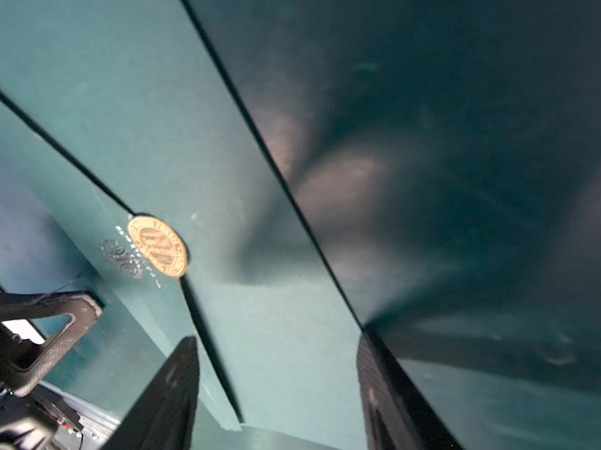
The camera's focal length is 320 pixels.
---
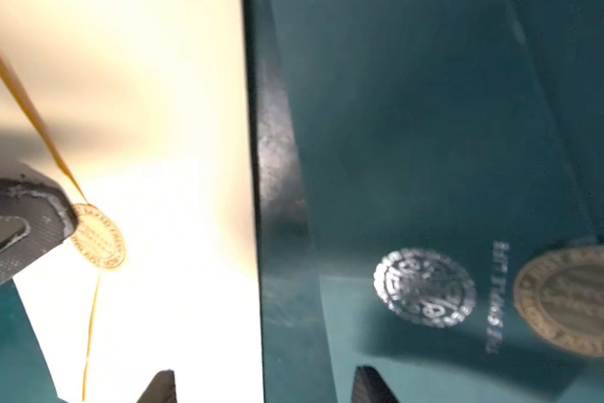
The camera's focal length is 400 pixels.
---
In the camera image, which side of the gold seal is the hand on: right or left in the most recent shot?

right

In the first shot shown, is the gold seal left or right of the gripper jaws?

left

